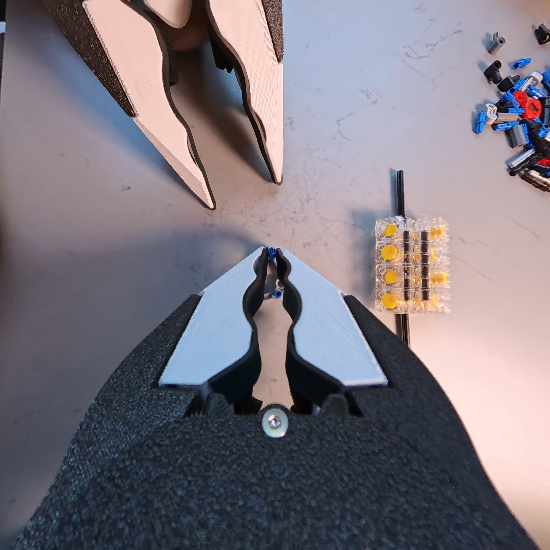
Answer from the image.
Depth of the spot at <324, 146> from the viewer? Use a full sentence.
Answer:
Along the camera's viewing axis, the spot at <324, 146> is 182 mm out.
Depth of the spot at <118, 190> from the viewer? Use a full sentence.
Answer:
Along the camera's viewing axis, the spot at <118, 190> is 169 mm out.
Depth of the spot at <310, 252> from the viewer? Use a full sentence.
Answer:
Along the camera's viewing axis, the spot at <310, 252> is 173 mm out.
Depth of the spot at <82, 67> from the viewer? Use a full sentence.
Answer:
Along the camera's viewing axis, the spot at <82, 67> is 176 mm out.
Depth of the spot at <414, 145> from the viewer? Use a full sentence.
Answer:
Along the camera's viewing axis, the spot at <414, 145> is 185 mm out.
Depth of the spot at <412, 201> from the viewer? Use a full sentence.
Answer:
Along the camera's viewing axis, the spot at <412, 201> is 181 mm out.
